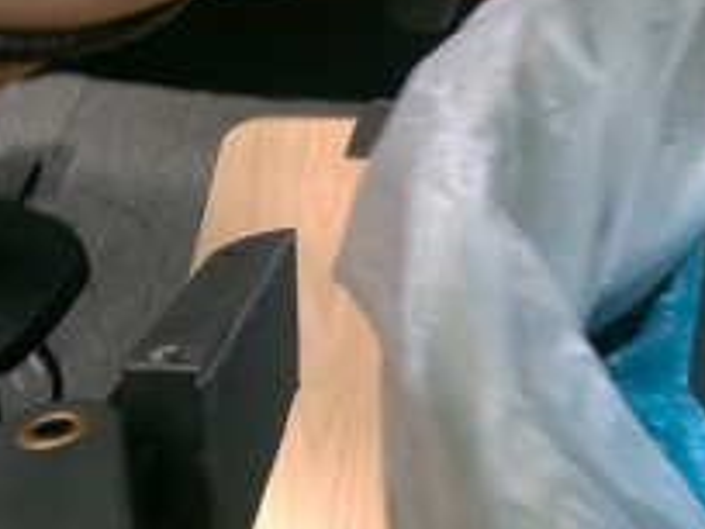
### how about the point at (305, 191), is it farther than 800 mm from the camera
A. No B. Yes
A. No

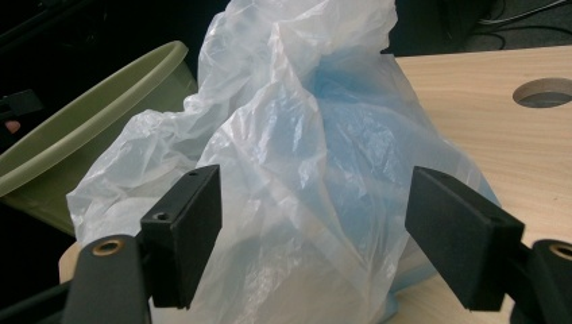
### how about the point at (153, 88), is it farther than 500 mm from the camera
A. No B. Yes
A. No

